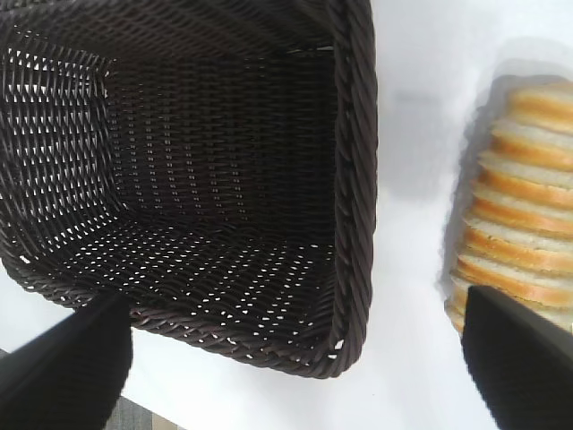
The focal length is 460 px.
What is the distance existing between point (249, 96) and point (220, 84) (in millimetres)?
28

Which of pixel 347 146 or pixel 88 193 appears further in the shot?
pixel 88 193

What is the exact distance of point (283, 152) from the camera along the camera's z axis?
1.184 ft

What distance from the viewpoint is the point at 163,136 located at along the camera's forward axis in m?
0.403

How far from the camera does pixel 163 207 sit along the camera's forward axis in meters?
0.415

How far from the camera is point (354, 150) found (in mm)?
205

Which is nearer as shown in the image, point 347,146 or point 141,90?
point 347,146

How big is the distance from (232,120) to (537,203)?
22.9 centimetres

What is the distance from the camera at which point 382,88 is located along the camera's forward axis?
330 millimetres

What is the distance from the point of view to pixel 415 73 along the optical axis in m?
0.319

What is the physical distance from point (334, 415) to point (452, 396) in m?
0.100

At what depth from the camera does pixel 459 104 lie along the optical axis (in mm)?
308

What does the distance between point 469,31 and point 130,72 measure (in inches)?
11.07

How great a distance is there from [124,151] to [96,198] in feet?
0.161

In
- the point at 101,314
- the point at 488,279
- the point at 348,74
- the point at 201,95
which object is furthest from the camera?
the point at 201,95

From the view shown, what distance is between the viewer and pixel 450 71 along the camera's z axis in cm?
30.8

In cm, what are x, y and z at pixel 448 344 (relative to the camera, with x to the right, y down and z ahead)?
(11.3, 9.9, 32.7)

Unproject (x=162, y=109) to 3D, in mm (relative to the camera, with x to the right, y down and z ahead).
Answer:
(-110, -82, 398)

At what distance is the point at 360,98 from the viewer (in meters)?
0.204

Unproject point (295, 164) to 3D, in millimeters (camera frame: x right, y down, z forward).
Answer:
(5, -32, 358)

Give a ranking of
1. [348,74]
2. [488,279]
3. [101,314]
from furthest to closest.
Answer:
[488,279] > [348,74] > [101,314]

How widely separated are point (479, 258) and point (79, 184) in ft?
1.063
